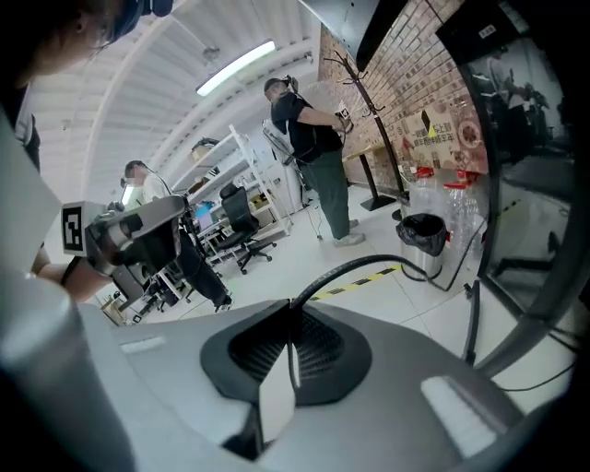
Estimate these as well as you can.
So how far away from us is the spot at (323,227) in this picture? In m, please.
In this image, the depth of the spot at (323,227) is roughly 1.81 m.
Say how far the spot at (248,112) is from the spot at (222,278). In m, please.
The spot at (248,112) and the spot at (222,278) sit about 2.92 m from each other.
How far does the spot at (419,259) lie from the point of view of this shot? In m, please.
Along the camera's viewing axis, the spot at (419,259) is 0.52 m out.
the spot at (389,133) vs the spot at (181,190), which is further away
Of the spot at (389,133) and the spot at (181,190), the one farther from the camera is the spot at (181,190).
